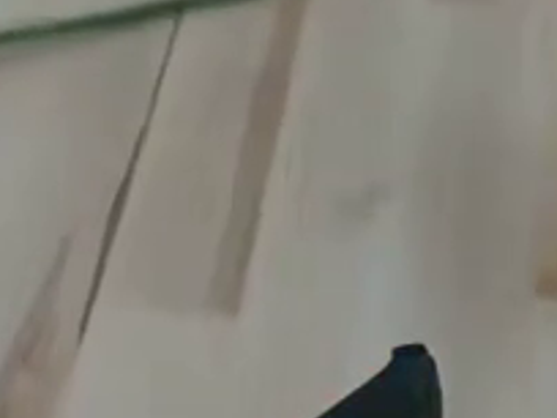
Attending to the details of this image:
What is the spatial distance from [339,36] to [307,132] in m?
0.044

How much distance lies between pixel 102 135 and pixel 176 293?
0.068 m

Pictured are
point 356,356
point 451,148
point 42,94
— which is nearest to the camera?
point 356,356

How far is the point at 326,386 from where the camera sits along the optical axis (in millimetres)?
260

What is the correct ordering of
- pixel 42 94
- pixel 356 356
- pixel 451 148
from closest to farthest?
pixel 356 356 → pixel 451 148 → pixel 42 94

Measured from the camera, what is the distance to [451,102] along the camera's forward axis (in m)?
0.307

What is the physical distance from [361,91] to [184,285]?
0.091m

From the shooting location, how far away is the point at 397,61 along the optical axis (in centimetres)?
32.0

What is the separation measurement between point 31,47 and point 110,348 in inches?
4.94

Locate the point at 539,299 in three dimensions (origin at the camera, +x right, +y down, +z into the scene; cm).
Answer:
(7.9, 2.8, 26.2)

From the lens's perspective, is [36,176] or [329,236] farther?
[36,176]

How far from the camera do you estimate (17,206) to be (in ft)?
1.017

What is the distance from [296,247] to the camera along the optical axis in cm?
28.6

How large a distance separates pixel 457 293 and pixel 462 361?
0.074 ft

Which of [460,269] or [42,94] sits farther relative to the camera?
[42,94]

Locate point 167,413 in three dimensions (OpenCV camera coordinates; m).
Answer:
(-0.029, 0.058, 0.263)

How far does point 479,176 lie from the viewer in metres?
0.289

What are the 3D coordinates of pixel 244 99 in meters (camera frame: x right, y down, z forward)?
(-0.010, -0.038, 0.320)

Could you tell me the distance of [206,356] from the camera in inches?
10.66

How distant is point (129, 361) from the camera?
0.274m

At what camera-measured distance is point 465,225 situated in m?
0.280

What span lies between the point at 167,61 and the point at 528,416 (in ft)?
0.589
